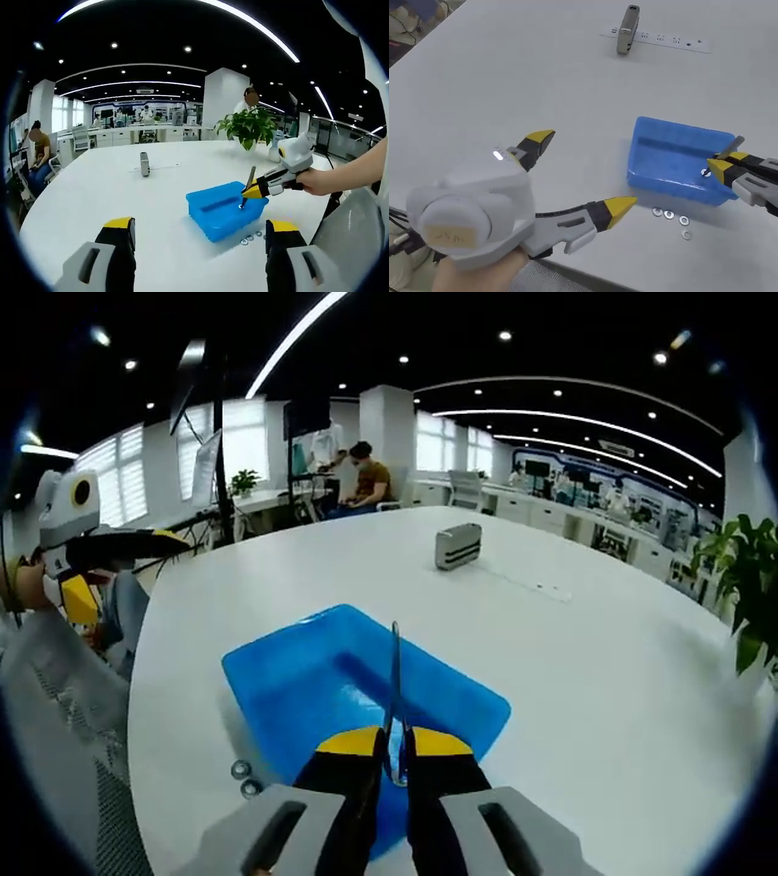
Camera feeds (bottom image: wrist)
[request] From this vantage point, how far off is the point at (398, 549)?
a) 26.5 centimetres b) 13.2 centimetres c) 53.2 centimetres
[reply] c
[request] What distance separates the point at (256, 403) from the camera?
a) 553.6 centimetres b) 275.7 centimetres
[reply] b
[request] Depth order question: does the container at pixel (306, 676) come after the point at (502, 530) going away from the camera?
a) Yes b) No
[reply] b
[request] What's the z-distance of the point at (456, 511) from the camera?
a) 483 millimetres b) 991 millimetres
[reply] b
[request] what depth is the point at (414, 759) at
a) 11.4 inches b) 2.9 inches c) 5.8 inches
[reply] b
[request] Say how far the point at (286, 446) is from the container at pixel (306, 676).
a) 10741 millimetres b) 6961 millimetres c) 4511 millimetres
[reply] c
